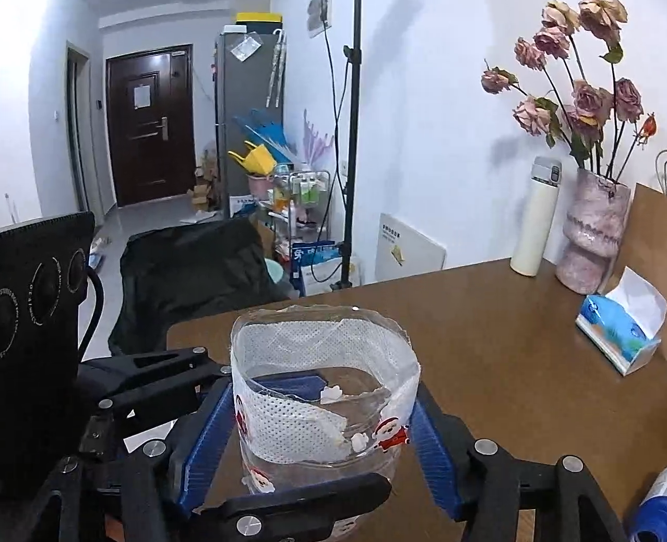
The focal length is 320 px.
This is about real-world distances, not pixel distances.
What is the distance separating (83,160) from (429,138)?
10.863ft

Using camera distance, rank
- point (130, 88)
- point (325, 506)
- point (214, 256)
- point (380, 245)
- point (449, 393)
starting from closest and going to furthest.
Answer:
point (325, 506)
point (449, 393)
point (214, 256)
point (380, 245)
point (130, 88)

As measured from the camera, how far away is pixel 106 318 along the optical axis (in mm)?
1482

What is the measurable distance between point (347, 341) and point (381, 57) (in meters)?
1.367

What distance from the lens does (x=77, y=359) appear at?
10.2 cm

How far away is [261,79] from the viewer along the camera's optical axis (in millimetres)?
2185

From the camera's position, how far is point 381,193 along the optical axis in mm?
1336

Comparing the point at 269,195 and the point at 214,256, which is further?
the point at 269,195

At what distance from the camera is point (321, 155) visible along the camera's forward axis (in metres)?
1.835

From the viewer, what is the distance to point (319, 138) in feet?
6.039

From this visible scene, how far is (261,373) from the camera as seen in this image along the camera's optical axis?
0.388 feet

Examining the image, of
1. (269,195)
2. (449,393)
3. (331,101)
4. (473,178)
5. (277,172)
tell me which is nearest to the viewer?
(449,393)

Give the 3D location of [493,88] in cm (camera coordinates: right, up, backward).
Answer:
(33.9, 39.3, -53.8)

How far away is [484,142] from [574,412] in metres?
0.755

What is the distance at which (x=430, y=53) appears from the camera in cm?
86.9

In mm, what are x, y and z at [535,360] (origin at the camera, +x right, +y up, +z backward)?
(257, -106, -337)

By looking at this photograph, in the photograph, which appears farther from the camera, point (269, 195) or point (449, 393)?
point (269, 195)

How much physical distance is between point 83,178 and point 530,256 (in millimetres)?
3608

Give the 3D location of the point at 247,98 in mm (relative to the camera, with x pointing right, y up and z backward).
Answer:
(-656, 1377, -2218)

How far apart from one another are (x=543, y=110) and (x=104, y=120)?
167.62 inches

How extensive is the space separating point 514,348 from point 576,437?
14.9cm

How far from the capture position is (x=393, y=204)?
1.268 m

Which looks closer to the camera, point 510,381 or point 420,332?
point 510,381
